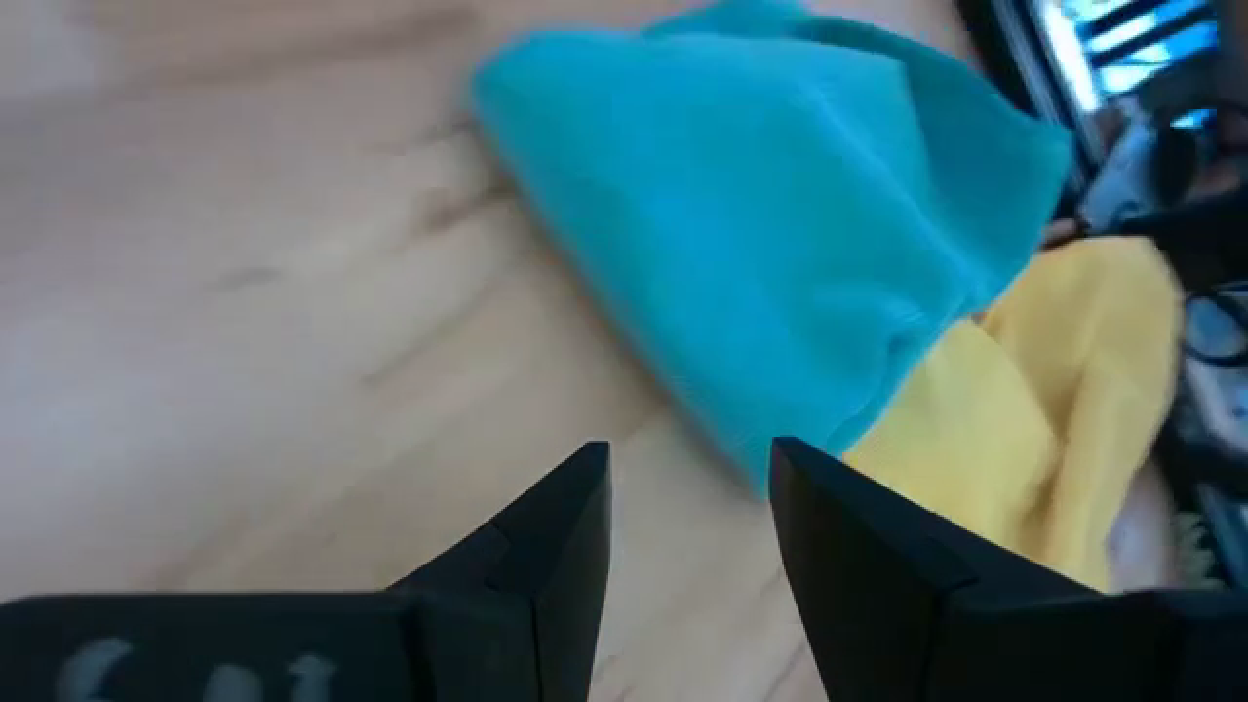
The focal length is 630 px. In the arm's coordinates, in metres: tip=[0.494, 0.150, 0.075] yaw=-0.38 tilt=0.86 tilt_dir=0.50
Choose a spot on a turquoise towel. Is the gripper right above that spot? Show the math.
Turquoise towel: pixel (790, 184)
Going straight down, the gripper lands at: (510, 490)
Error right in the image ~ 0.067 m
Error up in the image ~ 0.091 m
Image right, in the arm's axes = (cos(yaw), sin(yaw)) = (cos(-0.38), sin(-0.38)) = (0.929, -0.371)
Image up, in the arm's axes = (-sin(yaw), cos(yaw)) = (0.371, 0.929)
Move = error right * image right + error up * image up = 0.067 * (0.929, -0.371) + 0.091 * (0.371, 0.929) = (0.096, 0.060) m
Goal = tip + move = (0.494, 0.150) + (0.096, 0.060) = (0.590, 0.210) m
Distance to move = sqrt(0.096**2 + 0.060**2) = 0.113 m
Lined up (within 0.02 m)? 0.113 >= 0.02, so no
